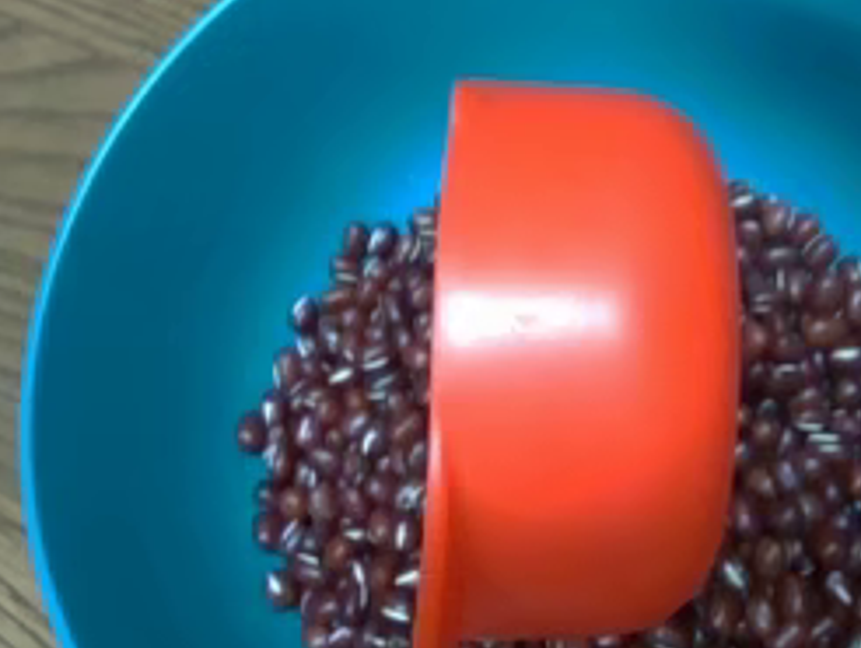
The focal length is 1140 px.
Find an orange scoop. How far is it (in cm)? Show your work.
Pixel: (589, 288)
Edges: (431, 455), (728, 474)
Size in pixels = √((728 − 431)² + (474 − 455)²) = 298 px
Actual size ≈ 2.8 cm
Depth = focal length × actual size / size in pixels = 1140 × 2.8 / 298 = 10.7 cm
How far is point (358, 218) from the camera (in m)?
0.24
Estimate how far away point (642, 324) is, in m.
0.10
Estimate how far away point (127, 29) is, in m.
0.33
